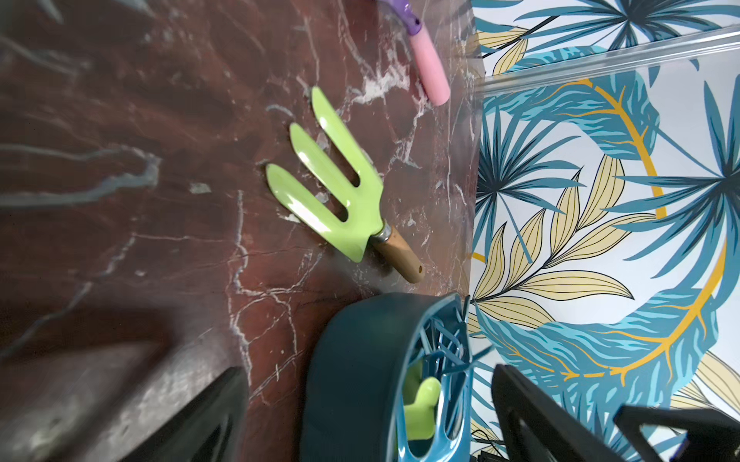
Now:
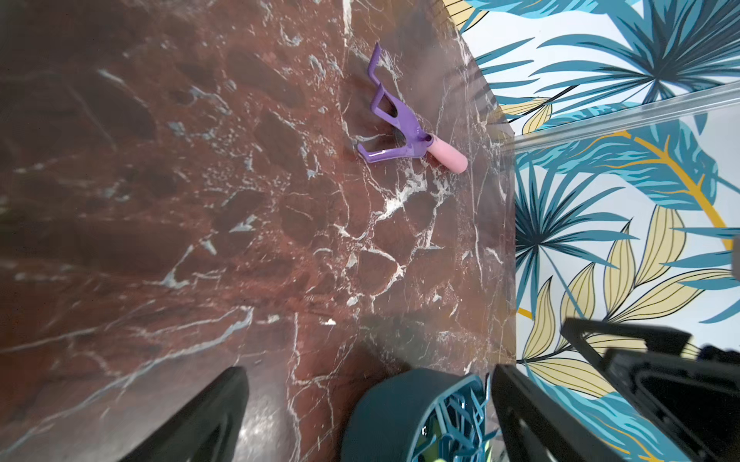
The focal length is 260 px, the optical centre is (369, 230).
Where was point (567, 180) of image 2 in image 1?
[530, 127]
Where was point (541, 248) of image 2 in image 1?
[499, 195]
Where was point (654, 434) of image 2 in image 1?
[575, 354]
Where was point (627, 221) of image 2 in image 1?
[578, 169]
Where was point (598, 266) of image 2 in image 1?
[548, 212]
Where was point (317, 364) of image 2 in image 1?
[274, 272]
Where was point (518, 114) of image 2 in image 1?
[493, 48]
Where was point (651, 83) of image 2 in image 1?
[622, 25]
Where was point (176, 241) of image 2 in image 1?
out of view
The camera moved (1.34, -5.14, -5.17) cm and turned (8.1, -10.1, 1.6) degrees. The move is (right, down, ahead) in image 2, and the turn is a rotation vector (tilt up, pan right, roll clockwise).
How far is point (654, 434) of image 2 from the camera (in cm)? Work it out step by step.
In image 1: (575, 354)
Lens distortion: small, but non-square pixels can throw off triangulation
Depth by eye ≈ 52.7 cm
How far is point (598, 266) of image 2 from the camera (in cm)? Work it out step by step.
In image 1: (548, 212)
Lens distortion: small
Without the rotation = (548, 212) rotated by (-8.1, 10.1, -1.6) degrees = (625, 242)
Parallax in x = 625 - 598 = 27 px
Pixels from centre = 625 - 369 = 256 px
Depth = (focal length * move right - pixels from centre * move ahead) / parallax = (260 * 1.34 - 256 * (-5.17)) / 27 = (348.4 - (-1323.52)) / 27 = 1671.92 / 27 = 61.9 cm
